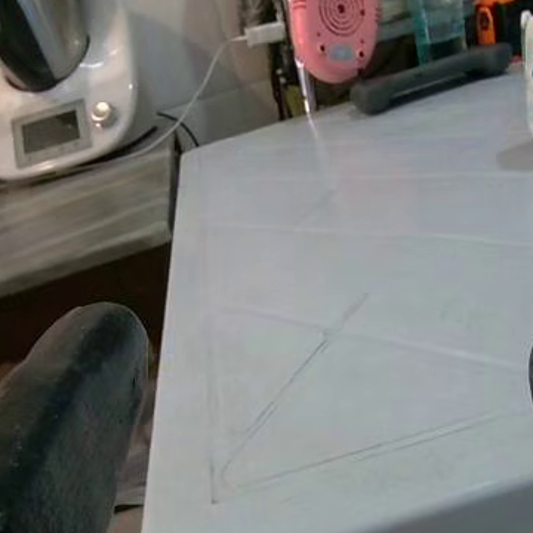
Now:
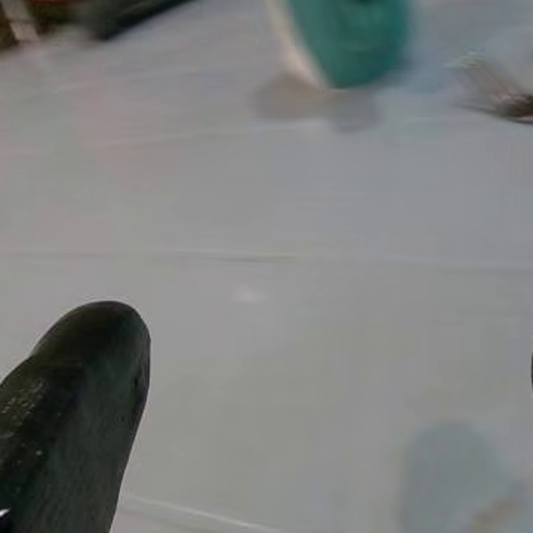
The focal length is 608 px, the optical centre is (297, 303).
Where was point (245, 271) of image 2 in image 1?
[492, 252]
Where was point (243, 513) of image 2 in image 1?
[490, 357]
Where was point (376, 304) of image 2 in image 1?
out of view
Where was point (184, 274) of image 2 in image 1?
[447, 251]
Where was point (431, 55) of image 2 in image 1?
out of view
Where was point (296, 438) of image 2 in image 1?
[527, 330]
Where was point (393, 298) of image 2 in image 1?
out of view
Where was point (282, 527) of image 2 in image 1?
[515, 365]
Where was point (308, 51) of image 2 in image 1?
out of view
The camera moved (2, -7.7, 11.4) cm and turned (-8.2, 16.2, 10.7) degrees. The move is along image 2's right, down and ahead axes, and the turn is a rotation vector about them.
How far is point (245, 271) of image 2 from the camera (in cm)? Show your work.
Same point in image 1: (492, 252)
Lens distortion: small
Corrected for the turn = (492, 252) rotated by (8.2, -16.2, -10.7) degrees = (297, 148)
Parallax in y = 148 − 271 = -123 px
Pixels from centre = 148 − 303 = -155 px
Depth = (focal length × move down − pixels from centre × move ahead) ÷ parallax = (608 × (-7.7) − (-155) × 11.4) ÷ (-123) = (-4681.6 − (-1767)) ÷ (-123) = -2914.6 ÷ (-123) = 23.7 cm
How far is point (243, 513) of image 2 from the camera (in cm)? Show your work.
Same point in image 1: (490, 357)
Lens distortion: small
Corrected for the turn = (490, 357) rotated by (8.2, -16.2, -10.7) degrees = (311, 250)
Parallax in y = 250 − 513 = -263 px
Pixels from centre = 250 − 303 = -53 px
Depth = (focal length × move down − pixels from centre × move ahead) ÷ parallax = (608 × (-7.7) − (-53) × 11.4) ÷ (-263) = (-4681.6 − (-604.2)) ÷ (-263) = -4077.4 ÷ (-263) = 15.5 cm
